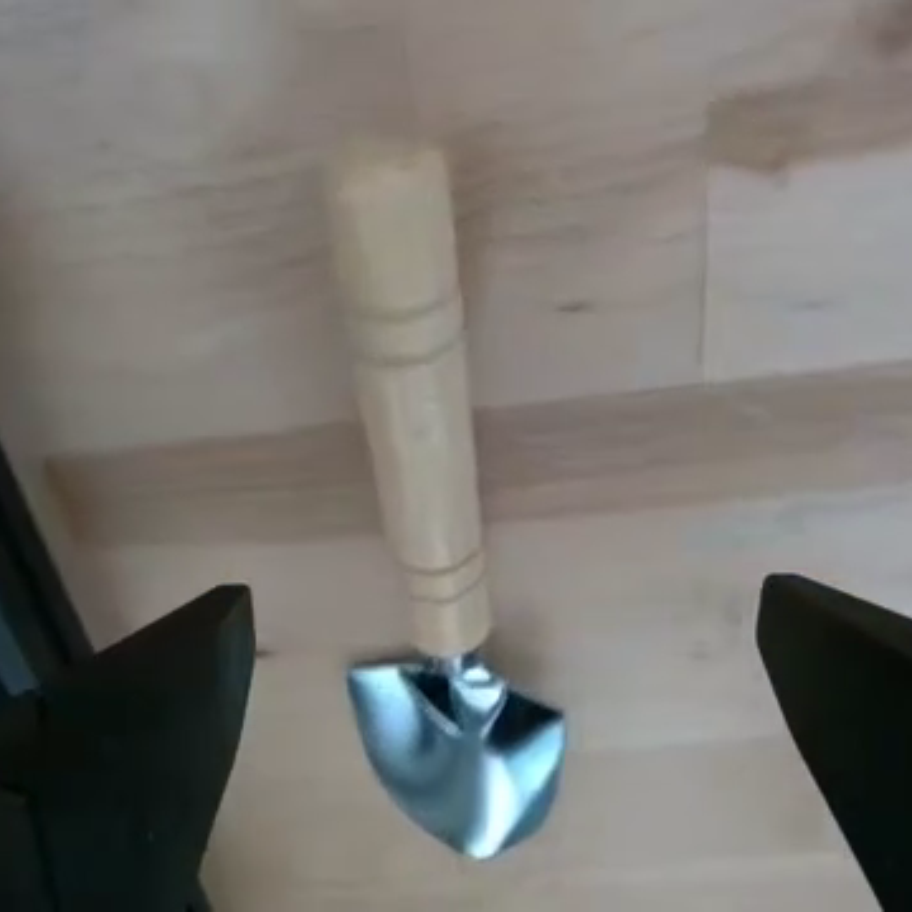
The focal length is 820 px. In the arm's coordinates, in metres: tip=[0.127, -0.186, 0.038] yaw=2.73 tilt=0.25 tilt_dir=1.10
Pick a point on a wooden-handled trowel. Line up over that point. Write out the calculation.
Wooden-handled trowel: at (414, 482)
Going straight down, the gripper lands at: (482, 396)
Error right in the image ≈ -0.013 m
Error up in the image ≈ -0.011 m
Image right, in the arm's axes = (cos(yaw), sin(yaw)) = (cos(2.73), sin(2.73)) = (-0.916, 0.400)
Image up, in the arm's axes = (-sin(yaw), cos(yaw)) = (-0.400, -0.916)
Move = error right · image right + error up · image up = -0.013 · (-0.916, 0.400) + (-0.011) · (-0.400, -0.916) = (0.016, 0.005) m
New position = tip + move = (0.127, -0.186) + (0.016, 0.005) = (0.143, -0.181) m
Distance to move = √(0.016² + 0.005²) = 0.017 m
Lined up to begin with (within 0.02 m)? 0.017 < 0.02, so yes
